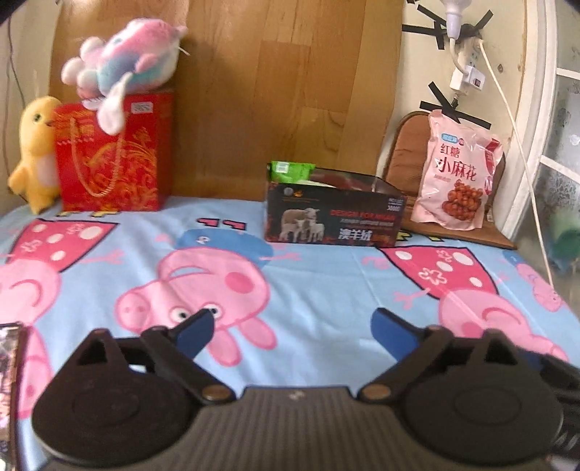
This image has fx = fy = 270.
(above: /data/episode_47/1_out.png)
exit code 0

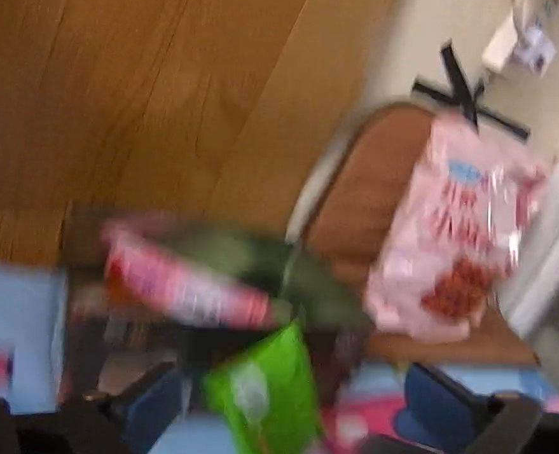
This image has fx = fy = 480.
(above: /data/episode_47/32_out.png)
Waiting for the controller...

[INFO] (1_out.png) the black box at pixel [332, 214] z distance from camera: 0.349 meters
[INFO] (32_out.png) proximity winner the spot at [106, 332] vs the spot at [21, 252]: the spot at [106, 332]
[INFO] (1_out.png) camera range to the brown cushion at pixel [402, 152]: 0.498 meters
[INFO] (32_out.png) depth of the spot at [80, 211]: 0.294 meters
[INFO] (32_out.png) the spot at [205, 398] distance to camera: 0.263 meters
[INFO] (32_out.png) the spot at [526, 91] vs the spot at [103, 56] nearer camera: the spot at [103, 56]
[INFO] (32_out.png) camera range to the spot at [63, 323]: 0.217 meters
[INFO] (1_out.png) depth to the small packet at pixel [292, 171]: 0.401 meters
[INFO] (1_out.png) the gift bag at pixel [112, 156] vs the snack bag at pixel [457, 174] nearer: the gift bag
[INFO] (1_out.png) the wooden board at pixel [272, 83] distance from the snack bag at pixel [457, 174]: 0.379 meters
